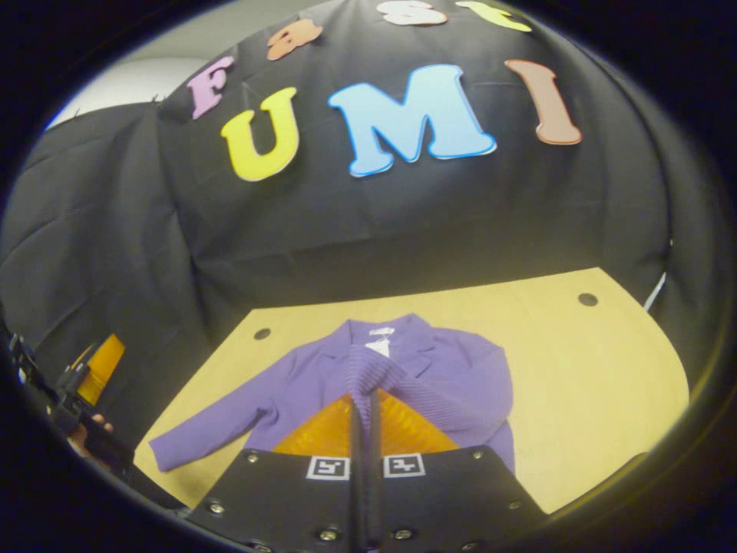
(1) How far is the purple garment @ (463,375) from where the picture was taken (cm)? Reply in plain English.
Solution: The depth is 33.3cm.
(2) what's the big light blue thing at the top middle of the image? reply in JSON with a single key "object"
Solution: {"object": "letter M"}
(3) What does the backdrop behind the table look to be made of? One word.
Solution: fabric
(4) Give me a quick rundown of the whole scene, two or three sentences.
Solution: A gripper with orange fingers is holding the ribbed fabric of a purple jacket laid out on a light wood table. Behind the table hangs a black cloth with colourful letters spelling "Fast UMI". A second device with an orange finger is at the left, with part of a hand visible by it.
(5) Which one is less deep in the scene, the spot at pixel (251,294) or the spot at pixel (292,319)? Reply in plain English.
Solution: The spot at pixel (292,319) is nearer.
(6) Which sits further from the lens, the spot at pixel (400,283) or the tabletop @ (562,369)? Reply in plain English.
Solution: Probably the spot at pixel (400,283).
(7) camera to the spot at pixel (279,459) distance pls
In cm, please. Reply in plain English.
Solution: Depth: 5.7cm.
